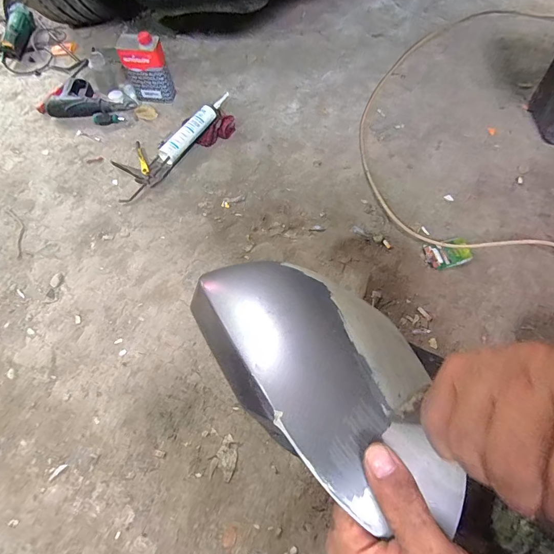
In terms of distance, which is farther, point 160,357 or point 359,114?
point 359,114

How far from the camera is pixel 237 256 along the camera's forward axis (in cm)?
85.5

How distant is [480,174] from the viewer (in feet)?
3.125

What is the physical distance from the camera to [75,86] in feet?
3.508

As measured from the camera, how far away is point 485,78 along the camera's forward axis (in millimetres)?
1096

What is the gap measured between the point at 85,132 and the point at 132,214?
336mm

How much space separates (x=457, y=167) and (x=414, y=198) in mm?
177

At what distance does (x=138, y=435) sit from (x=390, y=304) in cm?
60.3

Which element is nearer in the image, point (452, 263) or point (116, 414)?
point (116, 414)

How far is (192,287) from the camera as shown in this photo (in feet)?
2.657

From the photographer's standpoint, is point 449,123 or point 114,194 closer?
point 114,194

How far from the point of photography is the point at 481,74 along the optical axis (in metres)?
1.103

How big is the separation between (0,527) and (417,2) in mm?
1914

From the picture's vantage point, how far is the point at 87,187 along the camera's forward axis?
944mm

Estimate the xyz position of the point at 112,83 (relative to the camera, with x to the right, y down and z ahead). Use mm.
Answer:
(-518, -608, 1103)

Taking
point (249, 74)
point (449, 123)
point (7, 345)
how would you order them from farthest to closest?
point (249, 74), point (449, 123), point (7, 345)

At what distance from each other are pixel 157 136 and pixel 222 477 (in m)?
0.899

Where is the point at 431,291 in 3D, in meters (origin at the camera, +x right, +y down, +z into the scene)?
(0.358, 0.033, 0.809)

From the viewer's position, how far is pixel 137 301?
80.9 cm

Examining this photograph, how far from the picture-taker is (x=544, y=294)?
78.5cm

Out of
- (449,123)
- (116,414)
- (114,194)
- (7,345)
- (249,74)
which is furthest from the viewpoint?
(249,74)

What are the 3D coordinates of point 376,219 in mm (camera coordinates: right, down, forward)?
(255, -149, 900)

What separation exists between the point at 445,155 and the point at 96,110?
3.331ft
